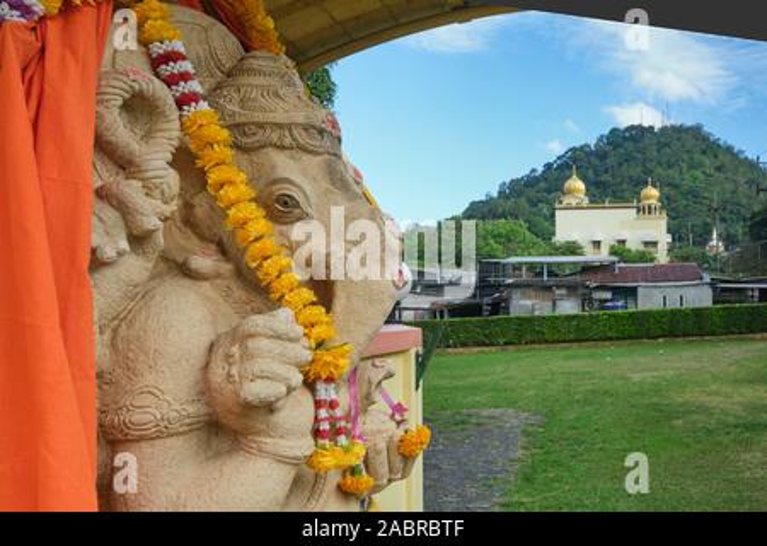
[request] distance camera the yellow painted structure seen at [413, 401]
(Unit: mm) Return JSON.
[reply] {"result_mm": 4903}
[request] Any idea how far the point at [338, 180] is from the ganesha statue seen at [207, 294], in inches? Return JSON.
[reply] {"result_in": 17.2}
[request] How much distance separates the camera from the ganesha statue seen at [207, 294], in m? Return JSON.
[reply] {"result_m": 2.960}
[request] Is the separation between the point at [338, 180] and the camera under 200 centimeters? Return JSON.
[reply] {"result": false}
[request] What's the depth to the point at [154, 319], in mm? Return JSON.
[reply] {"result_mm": 2825}
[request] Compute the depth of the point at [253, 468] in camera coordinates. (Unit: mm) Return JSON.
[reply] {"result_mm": 2816}
